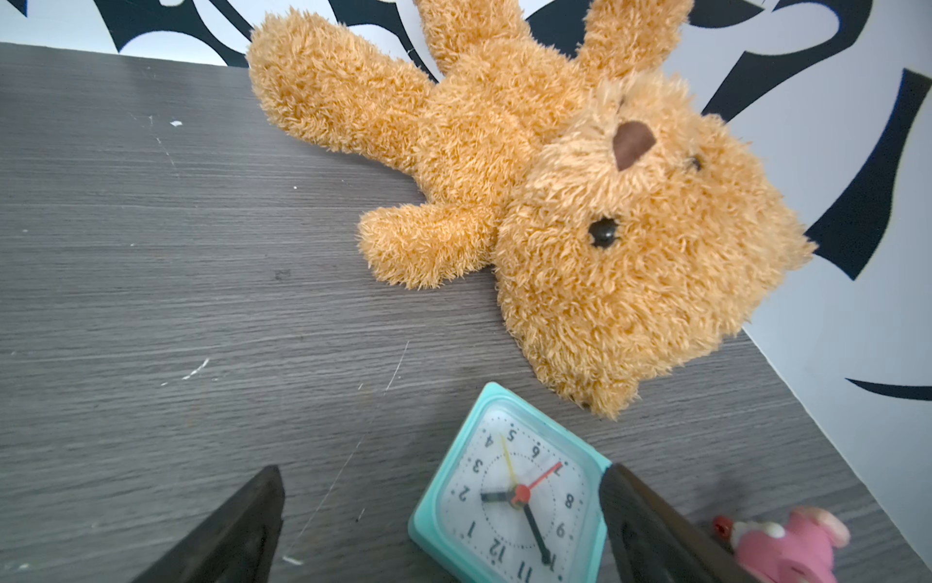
### With x increasing to the right across the image, is the x-coordinate of the teal clock seen at x=515, y=494 greater than that of the pink toy seen at x=788, y=545?
A: no
B: yes
A

### If the teddy bear seen at x=581, y=202 were moved slightly leftward in the frame, would it get farther from the pink toy seen at x=788, y=545 in the image?
A: no
B: yes
B

